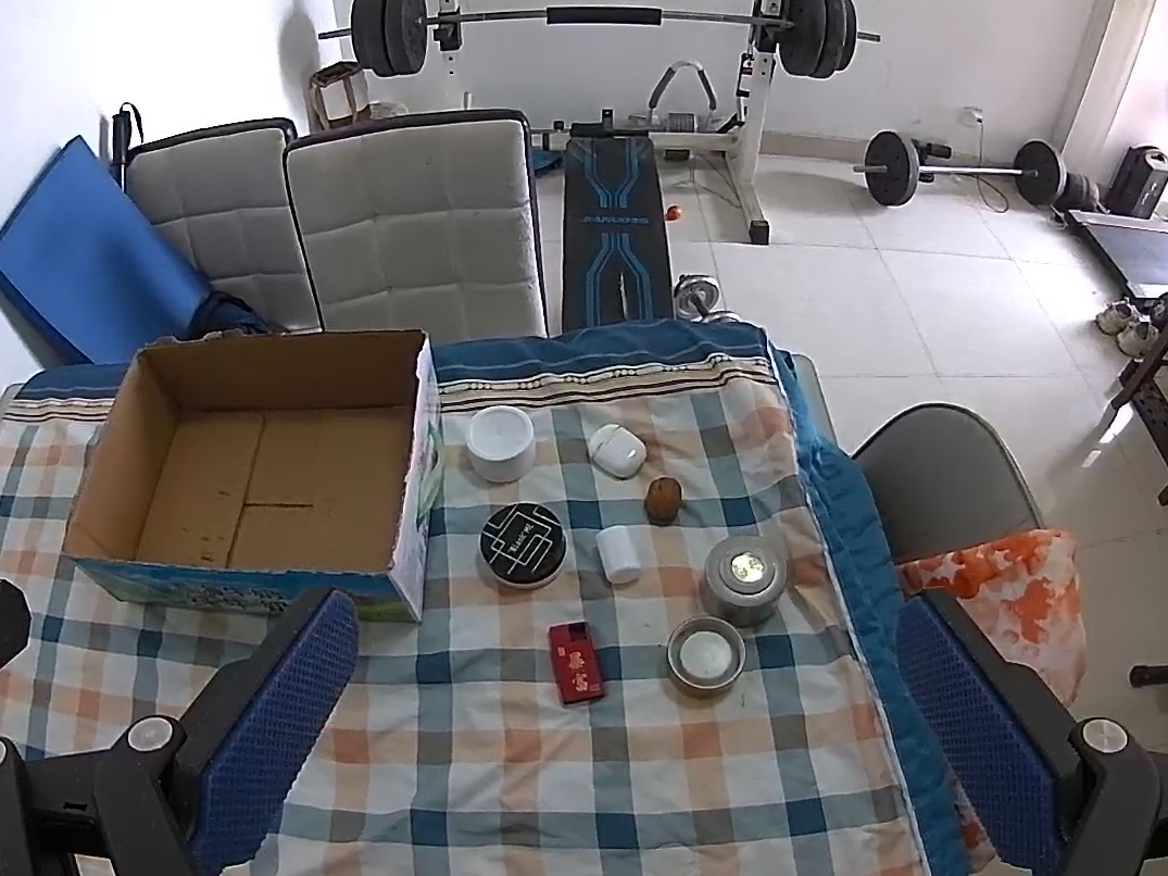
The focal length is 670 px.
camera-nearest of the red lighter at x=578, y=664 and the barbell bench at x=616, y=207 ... red lighter
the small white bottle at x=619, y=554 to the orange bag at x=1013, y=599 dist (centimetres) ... 34.2
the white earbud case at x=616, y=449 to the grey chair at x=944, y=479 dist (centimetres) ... 32.6
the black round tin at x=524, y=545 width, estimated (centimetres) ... 7.7
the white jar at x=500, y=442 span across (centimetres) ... 6.7
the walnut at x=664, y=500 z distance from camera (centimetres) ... 59.8
